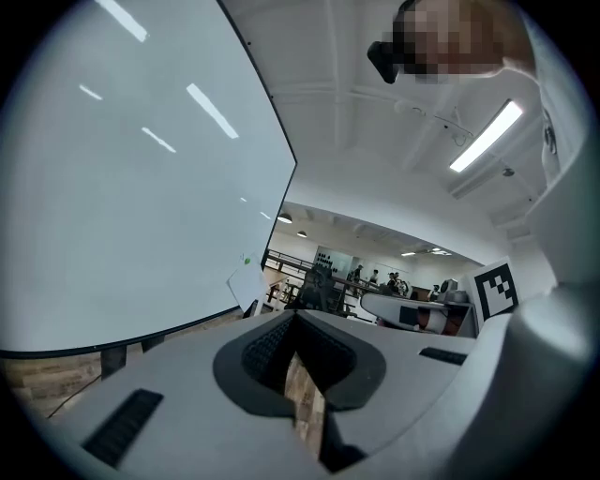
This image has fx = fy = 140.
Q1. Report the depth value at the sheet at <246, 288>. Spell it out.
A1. Sixty centimetres.

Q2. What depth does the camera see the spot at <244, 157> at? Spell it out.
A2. Thirty-nine centimetres.

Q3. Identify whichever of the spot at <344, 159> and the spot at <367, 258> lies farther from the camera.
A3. The spot at <367, 258>.

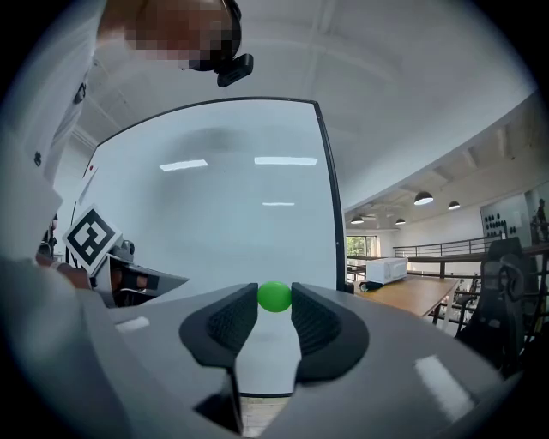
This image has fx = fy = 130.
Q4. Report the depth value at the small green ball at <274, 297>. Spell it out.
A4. Ten centimetres.

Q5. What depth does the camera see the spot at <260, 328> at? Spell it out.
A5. Twenty-two centimetres.

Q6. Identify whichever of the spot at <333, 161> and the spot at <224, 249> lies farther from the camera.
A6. The spot at <333, 161>.

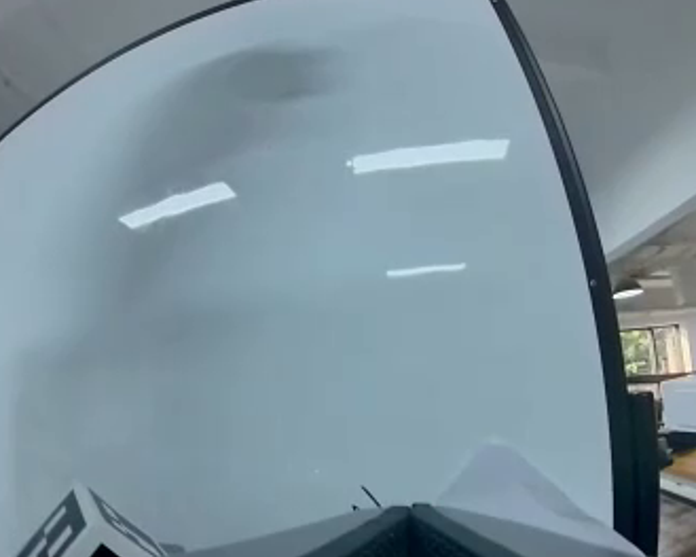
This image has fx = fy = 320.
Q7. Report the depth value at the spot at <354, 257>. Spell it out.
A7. Twenty-six centimetres.

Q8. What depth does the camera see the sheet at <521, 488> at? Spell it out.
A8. Eighteen centimetres.

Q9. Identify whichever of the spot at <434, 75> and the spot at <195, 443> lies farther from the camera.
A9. The spot at <434, 75>.

